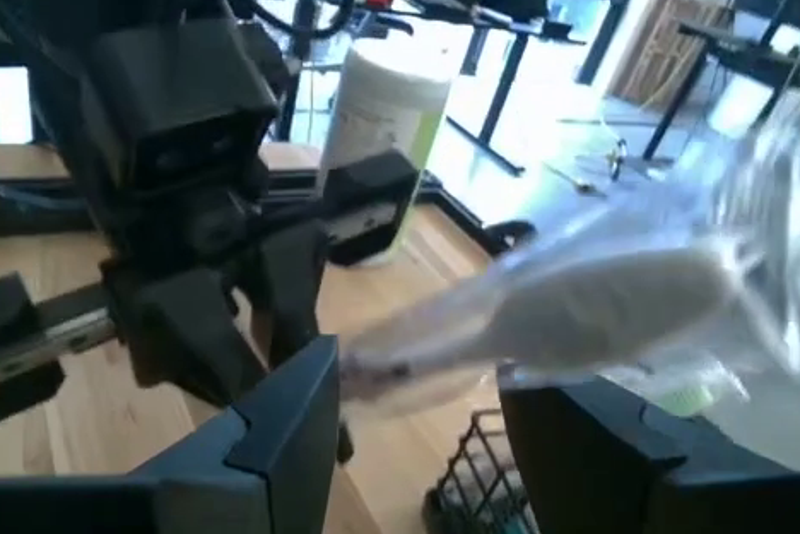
Operator: how far is the white cylindrical container @ (395, 77) off the gripper line vertically in the hand cam
(in inches)
Robot: up: 1.3
Operator: Along the direction of approach, how far does the white cylindrical container @ (395, 77) lie ahead of the tips? (in inches) Number only.
Robot: 16.5
